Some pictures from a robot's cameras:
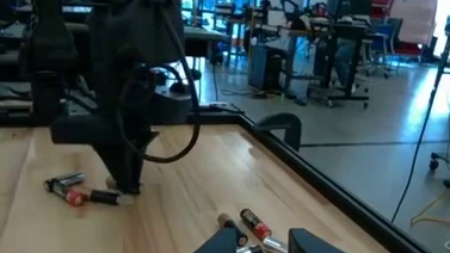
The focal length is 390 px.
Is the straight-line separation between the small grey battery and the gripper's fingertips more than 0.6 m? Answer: No.
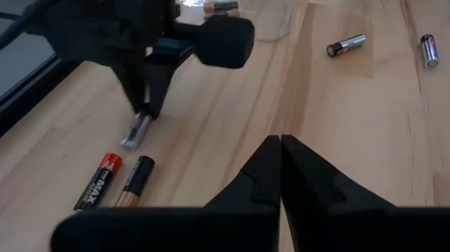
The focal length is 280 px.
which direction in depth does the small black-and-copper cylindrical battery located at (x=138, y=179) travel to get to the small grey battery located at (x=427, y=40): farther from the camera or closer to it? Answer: Farther.
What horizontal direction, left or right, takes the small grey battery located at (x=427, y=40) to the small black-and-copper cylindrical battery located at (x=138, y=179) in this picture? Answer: Left.
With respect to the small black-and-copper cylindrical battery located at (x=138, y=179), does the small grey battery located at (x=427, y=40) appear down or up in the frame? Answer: Up.
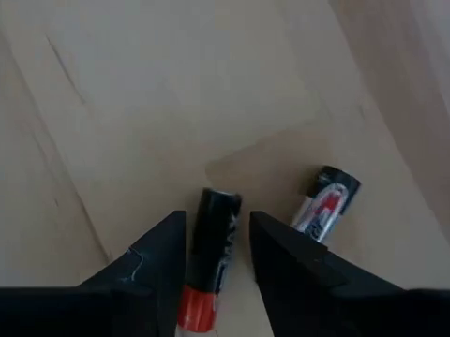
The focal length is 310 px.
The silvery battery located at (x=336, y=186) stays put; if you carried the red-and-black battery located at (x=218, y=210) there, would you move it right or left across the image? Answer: Right.
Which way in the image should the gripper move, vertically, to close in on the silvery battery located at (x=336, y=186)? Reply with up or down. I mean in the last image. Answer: Up.
